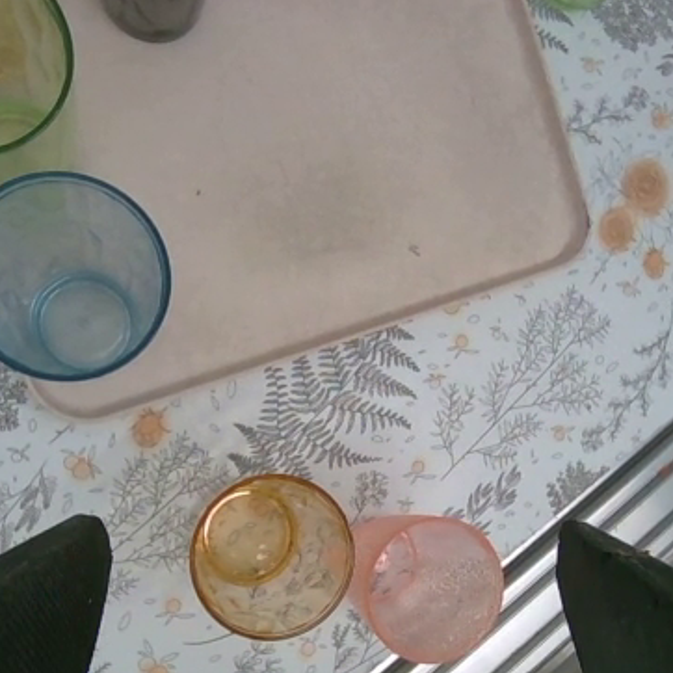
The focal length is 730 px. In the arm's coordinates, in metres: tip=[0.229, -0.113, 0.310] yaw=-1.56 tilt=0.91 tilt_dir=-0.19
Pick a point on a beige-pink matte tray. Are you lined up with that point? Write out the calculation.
Beige-pink matte tray: at (350, 162)
Spot straight below the gripper: (226, 486)
Offset right in the image ≈ 0.087 m
Offset up in the image ≈ 0.201 m
Image right, in the arm's axes = (cos(yaw), sin(yaw)) = (cos(-1.56), sin(-1.56)) = (0.011, -1.000)
Image up, in the arm's axes = (-sin(yaw), cos(yaw)) = (1.000, 0.011)
Move = offset right × image right + offset up × image up = 0.087 × (0.011, -1.000) + 0.201 × (1.000, 0.011) = (0.202, -0.085) m
Goal = tip + move = (0.229, -0.113) + (0.202, -0.085) = (0.431, -0.198) m
Distance to move = √(0.202² + (-0.085)²) = 0.219 m
Lined up (within 0.02 m)? 0.219 ≥ 0.02, so no
